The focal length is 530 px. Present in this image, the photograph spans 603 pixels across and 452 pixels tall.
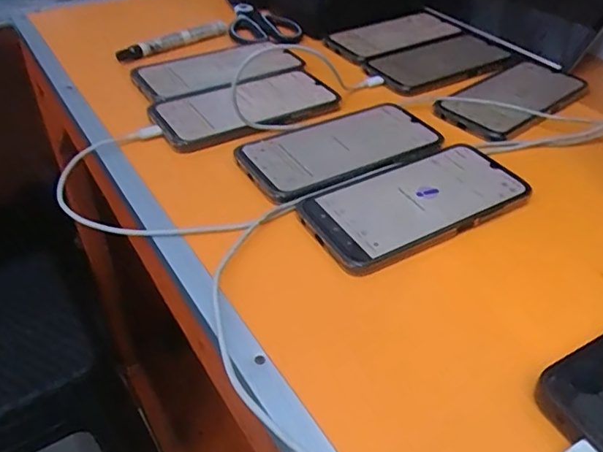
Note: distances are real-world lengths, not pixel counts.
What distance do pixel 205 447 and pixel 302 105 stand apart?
0.676 meters

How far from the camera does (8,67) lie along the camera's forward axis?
62.7 centimetres

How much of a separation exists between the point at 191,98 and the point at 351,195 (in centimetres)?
19.1

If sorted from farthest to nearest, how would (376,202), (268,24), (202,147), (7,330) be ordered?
(7,330)
(268,24)
(202,147)
(376,202)

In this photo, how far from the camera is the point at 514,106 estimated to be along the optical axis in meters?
0.507

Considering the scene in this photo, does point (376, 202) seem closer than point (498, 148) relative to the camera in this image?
Yes

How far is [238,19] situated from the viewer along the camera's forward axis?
63.7 centimetres

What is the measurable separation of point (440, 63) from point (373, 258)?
367 millimetres

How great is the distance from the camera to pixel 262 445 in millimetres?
308

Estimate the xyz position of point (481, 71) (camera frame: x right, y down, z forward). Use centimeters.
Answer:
(19.5, -16.8, 57.4)

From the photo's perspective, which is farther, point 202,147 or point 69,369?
point 69,369

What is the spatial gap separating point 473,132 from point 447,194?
0.123 m

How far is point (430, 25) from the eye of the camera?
2.220 feet

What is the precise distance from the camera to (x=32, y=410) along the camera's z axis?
25.69 inches

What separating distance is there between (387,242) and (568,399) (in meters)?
0.140

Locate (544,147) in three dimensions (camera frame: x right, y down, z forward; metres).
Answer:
(0.214, -0.069, 0.468)

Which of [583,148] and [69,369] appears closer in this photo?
[583,148]

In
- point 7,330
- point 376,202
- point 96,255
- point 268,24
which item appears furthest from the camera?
point 96,255

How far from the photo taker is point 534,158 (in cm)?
45.8

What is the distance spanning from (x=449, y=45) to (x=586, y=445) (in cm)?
48.8

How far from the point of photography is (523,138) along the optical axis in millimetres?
476

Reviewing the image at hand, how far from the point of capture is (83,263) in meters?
0.871

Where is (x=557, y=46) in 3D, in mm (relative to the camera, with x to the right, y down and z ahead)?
(399, -280, 825)
